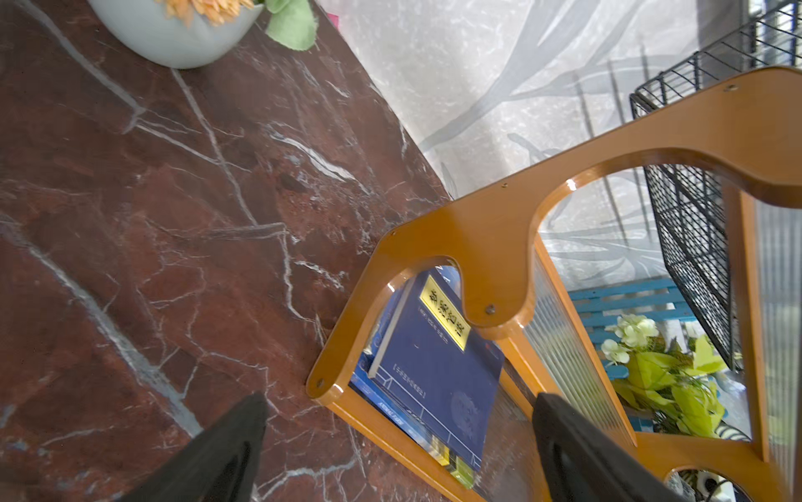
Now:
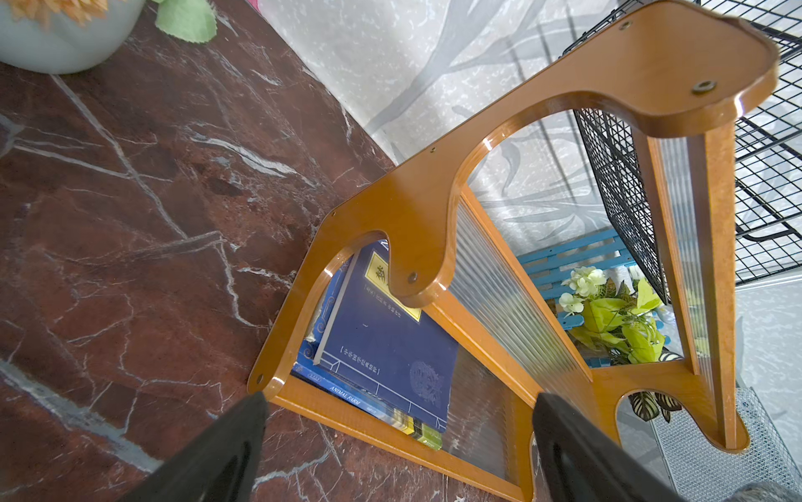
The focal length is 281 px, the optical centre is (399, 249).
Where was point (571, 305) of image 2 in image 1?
[614, 354]
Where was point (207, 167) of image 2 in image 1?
[281, 164]
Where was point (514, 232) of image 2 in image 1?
[555, 267]
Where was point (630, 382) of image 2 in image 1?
[682, 456]
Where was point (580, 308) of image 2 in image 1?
[625, 358]
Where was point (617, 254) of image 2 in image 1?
[670, 306]
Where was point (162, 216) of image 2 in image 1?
[239, 202]
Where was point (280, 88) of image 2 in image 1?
[349, 100]
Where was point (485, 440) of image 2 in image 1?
[507, 484]
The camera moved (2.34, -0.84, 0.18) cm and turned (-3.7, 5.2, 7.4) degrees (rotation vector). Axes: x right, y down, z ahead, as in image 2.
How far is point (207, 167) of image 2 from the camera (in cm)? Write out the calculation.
Same point in image 1: (281, 164)
Lens distortion: small
Without the rotation = (281, 164) rotated by (3.7, -5.2, -7.4) degrees = (235, 158)
Shift in x = 235 - 207 = 28 px
Pixels from centre = 235 - 399 = -164 px
Depth = (focal length × move right - pixels from centre × move ahead) / shift = (281 × 2.34 - (-164) × 0.18) / 28 = (657.54 - (-29.52)) / 28 = 687.06 / 28 = 24.5 cm
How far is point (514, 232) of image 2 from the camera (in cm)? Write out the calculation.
Same point in image 1: (555, 267)
Lens distortion: small
Without the rotation = (555, 267) rotated by (3.7, -5.2, -7.4) degrees = (523, 231)
Shift in x = 523 - 514 = 9 px, too small to triangulate
Depth by eye ≈ 66.5 cm
